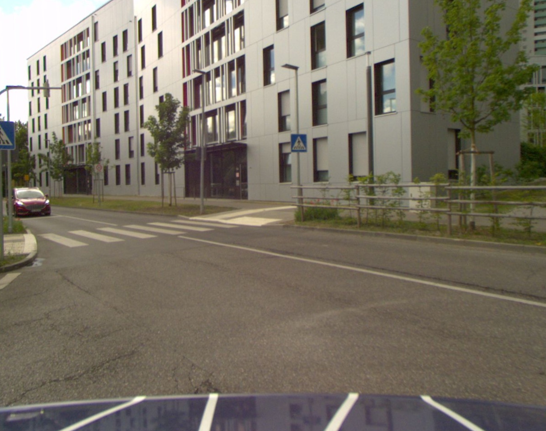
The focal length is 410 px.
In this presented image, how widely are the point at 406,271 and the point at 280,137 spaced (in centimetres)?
1633

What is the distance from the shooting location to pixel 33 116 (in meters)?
58.9

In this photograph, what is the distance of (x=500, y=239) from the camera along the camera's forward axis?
9889mm

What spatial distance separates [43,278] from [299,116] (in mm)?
16649

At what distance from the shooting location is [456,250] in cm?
913

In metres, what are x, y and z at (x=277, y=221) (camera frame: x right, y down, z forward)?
(0.06, 0.18, 14.92)

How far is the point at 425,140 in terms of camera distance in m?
17.5

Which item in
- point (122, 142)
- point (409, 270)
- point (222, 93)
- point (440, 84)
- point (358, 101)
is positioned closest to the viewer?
point (409, 270)

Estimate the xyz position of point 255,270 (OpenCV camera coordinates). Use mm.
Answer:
(-379, 998, 7684)

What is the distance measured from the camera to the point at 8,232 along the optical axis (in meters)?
13.1

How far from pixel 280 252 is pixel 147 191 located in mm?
32116

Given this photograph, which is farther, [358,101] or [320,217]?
[358,101]

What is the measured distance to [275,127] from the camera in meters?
23.2

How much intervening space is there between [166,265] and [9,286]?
289 cm

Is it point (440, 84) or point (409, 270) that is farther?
point (440, 84)

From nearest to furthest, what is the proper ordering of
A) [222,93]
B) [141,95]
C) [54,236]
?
[54,236]
[222,93]
[141,95]

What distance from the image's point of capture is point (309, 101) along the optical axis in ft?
68.9

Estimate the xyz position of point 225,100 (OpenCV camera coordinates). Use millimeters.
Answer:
(-3398, -7955, 28016)

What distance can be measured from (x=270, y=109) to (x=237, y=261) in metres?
16.6

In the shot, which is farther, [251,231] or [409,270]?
[251,231]

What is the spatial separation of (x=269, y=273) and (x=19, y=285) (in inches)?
175

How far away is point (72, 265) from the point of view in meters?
8.42

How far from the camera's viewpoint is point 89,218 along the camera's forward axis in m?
19.5
